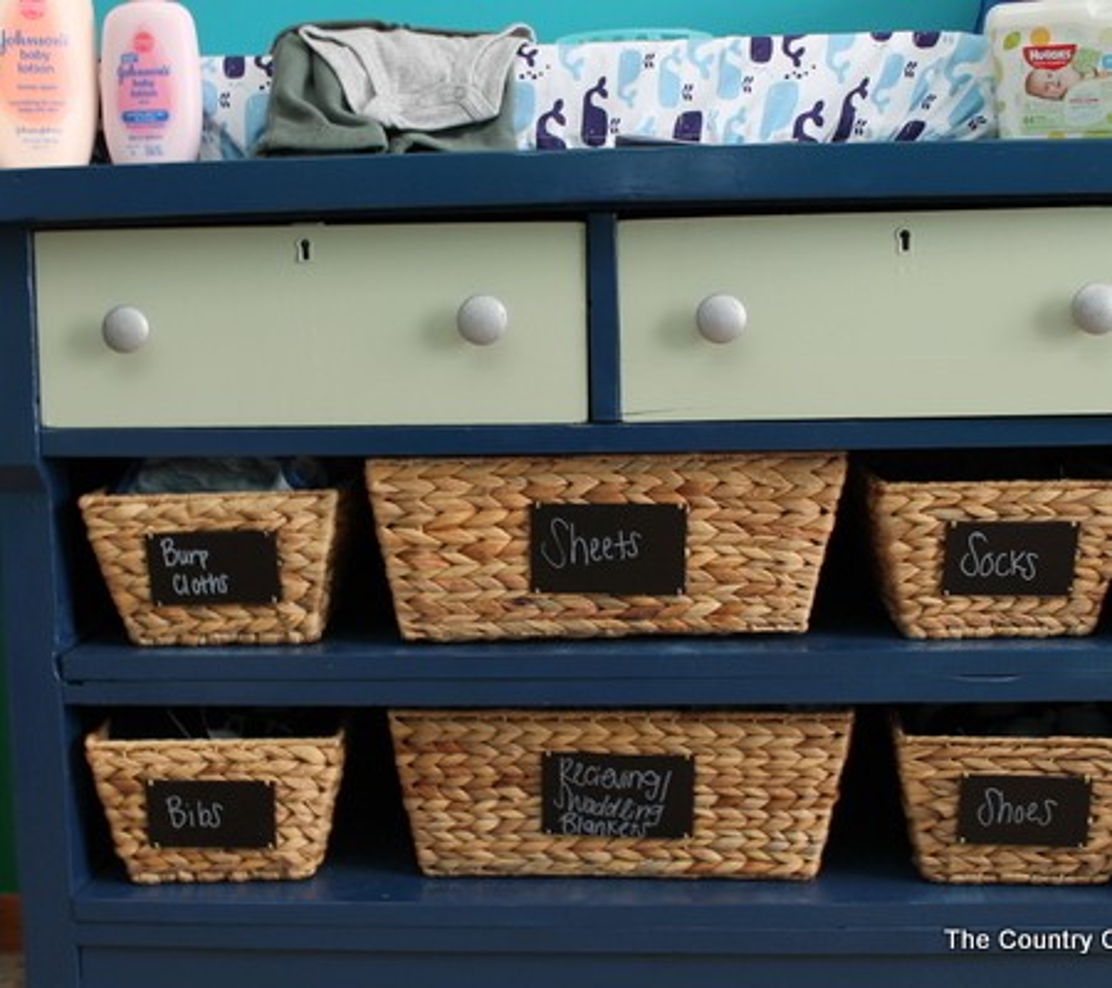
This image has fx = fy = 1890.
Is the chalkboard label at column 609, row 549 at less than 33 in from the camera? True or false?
false

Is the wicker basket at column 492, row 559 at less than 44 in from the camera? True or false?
false

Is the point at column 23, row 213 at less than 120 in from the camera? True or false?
true

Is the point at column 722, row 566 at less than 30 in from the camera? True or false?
false

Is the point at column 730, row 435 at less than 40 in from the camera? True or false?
false

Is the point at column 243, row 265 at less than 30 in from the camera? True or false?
false

